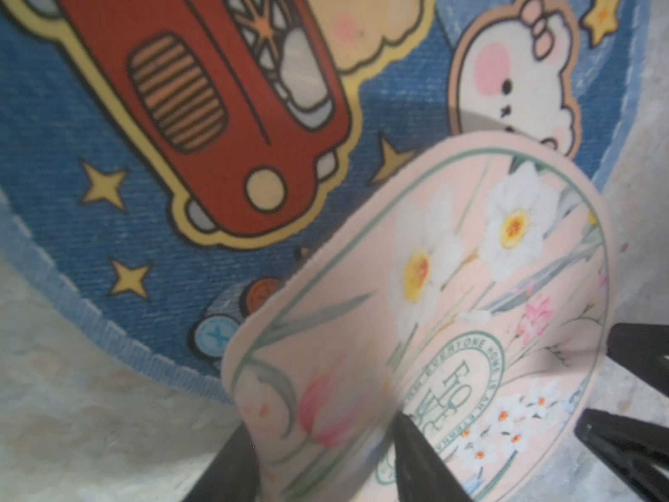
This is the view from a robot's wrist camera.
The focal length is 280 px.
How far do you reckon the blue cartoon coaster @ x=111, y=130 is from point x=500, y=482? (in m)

Roughly 0.194 meters.

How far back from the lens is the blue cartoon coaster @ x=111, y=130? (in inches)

Roughly 2.3 inches.

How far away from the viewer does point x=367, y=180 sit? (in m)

Roughly 0.077 meters.

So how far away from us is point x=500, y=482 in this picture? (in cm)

Roughly 13.2 centimeters.

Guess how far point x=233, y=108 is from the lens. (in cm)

Roughly 6.4 centimeters.

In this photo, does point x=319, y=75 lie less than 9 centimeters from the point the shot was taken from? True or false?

True.

